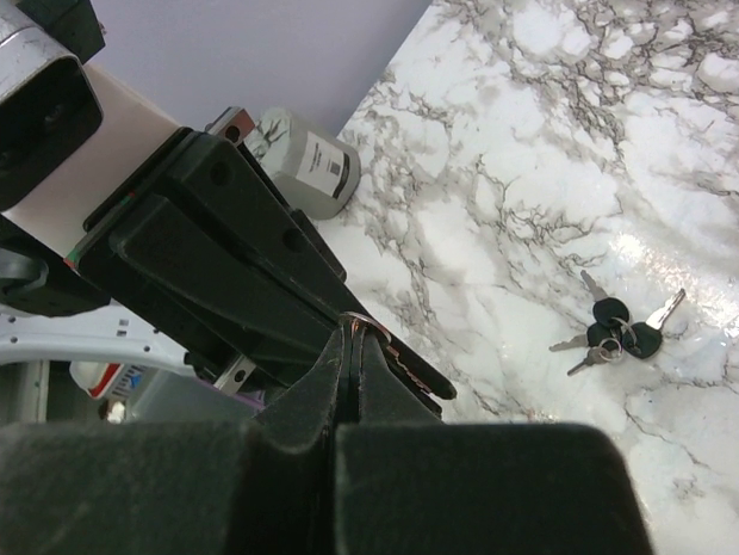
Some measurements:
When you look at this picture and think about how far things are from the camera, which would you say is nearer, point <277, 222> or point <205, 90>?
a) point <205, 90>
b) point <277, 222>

b

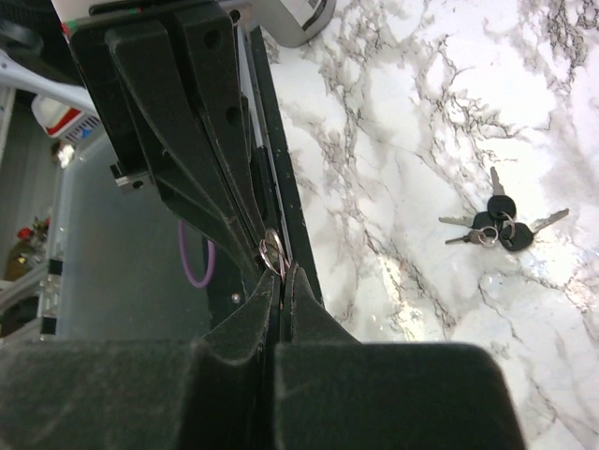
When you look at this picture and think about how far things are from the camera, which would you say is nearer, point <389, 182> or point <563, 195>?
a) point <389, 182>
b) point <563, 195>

b

